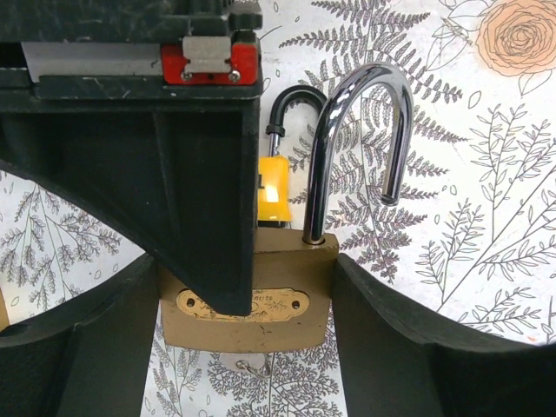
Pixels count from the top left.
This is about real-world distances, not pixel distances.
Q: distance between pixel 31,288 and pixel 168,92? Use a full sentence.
The real-world distance between pixel 31,288 and pixel 168,92 is approximately 25.0 centimeters.
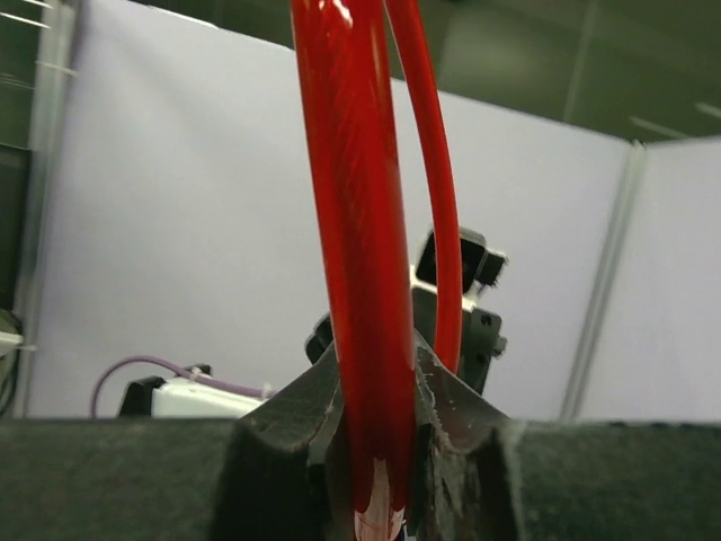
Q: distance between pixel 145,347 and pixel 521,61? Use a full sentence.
The real-world distance between pixel 145,347 and pixel 521,61 is approximately 199.9 centimeters.
